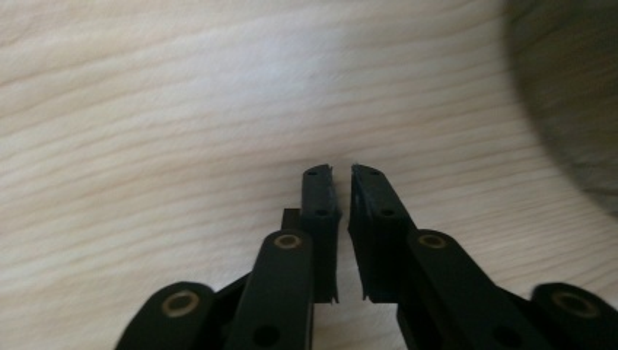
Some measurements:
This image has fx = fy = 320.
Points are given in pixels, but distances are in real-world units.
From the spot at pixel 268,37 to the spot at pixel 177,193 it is 6.5 cm.
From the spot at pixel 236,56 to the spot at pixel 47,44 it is 6.8 cm.
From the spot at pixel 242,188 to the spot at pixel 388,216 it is 5.7 cm.
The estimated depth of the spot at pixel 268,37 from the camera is 11.4 cm.
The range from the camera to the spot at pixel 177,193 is 11.2 cm.
